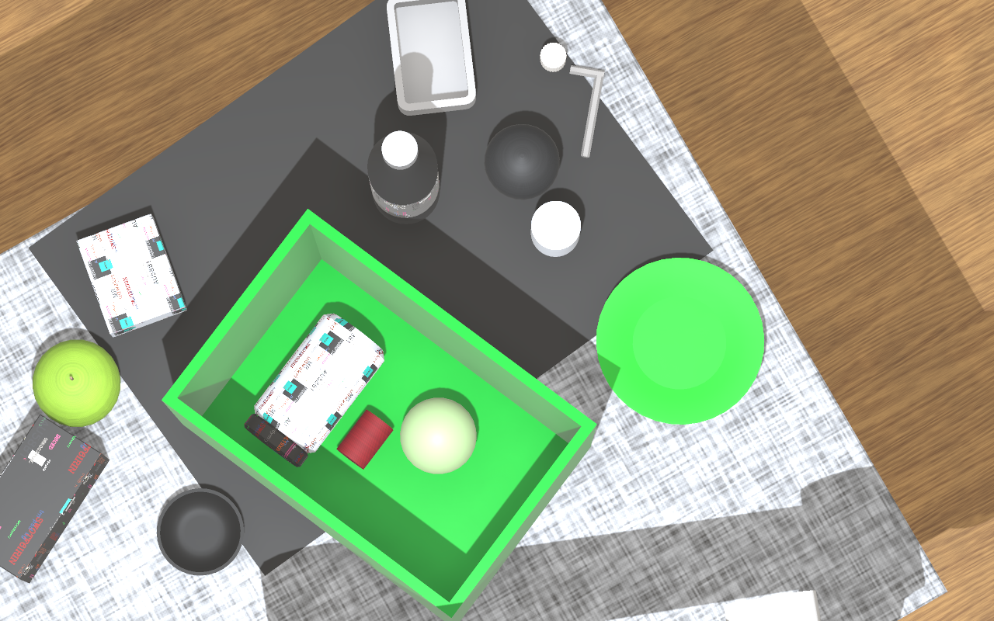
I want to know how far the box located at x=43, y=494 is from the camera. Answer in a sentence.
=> In camera coordinates, the box located at x=43, y=494 has a depth of 11.0 ft.
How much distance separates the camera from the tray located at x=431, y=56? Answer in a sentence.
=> The depth of the tray located at x=431, y=56 is 11.4 ft.
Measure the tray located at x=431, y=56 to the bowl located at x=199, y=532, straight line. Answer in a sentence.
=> The Euclidean distance from the tray located at x=431, y=56 to the bowl located at x=199, y=532 measures 1.5 ft.
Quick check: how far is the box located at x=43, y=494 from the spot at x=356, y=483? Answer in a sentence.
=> distance from the box located at x=43, y=494 to the spot at x=356, y=483 is roughly 0.9 ft
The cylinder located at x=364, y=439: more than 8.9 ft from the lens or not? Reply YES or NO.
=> YES
